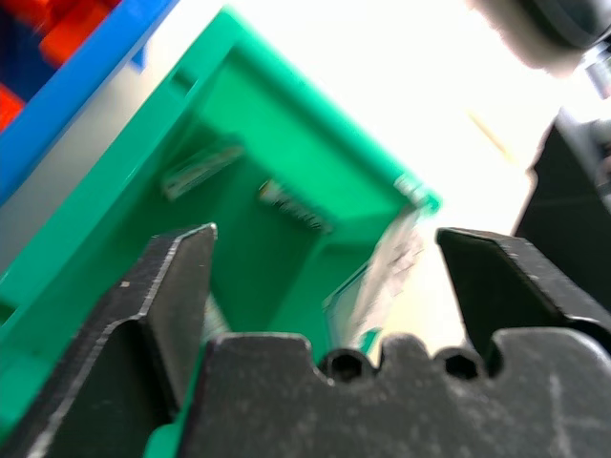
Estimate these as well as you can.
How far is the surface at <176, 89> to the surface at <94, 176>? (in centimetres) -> 3.9 centimetres.
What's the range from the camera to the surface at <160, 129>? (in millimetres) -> 123 millimetres.
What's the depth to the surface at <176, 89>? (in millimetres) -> 126 millimetres.
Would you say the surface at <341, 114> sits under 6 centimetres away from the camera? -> No.
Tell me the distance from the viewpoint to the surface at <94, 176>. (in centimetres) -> 11.5 centimetres.
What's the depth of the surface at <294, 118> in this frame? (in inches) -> 5.8 inches.
